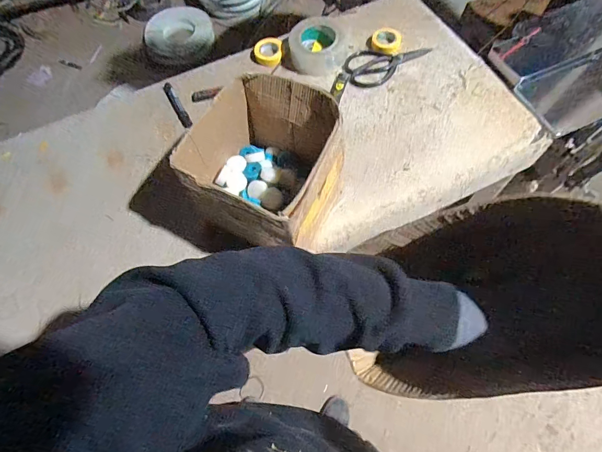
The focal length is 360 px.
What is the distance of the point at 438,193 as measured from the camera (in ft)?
2.114

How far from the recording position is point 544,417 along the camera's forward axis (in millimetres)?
1308

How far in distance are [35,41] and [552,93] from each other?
2.372 metres

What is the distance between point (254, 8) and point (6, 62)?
1.297 metres

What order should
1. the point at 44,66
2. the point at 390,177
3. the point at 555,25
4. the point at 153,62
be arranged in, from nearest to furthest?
the point at 390,177
the point at 555,25
the point at 44,66
the point at 153,62

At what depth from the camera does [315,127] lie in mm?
557

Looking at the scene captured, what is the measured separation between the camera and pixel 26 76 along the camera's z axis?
6.090 feet

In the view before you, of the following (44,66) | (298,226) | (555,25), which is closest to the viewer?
(298,226)

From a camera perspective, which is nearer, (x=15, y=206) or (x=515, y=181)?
(x=15, y=206)

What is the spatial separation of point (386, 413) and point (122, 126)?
4.308ft

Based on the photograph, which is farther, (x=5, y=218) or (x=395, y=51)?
(x=395, y=51)

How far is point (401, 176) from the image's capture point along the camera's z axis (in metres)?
0.658

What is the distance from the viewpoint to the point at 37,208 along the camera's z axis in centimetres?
69.3

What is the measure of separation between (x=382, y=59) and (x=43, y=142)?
71.4 centimetres

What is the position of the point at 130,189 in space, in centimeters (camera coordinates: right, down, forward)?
(-32.3, -6.9, 68.6)

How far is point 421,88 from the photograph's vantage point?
737 mm

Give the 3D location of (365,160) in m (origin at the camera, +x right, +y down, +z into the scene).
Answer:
(0.119, -0.121, 0.669)

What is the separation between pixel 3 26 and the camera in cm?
173.4

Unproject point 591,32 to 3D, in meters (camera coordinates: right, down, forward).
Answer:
(0.794, -0.528, 0.985)

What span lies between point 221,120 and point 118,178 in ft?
0.935

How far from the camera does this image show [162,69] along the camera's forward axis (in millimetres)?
2066

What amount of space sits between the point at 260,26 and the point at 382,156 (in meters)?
1.785

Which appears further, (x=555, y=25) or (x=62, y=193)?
(x=555, y=25)
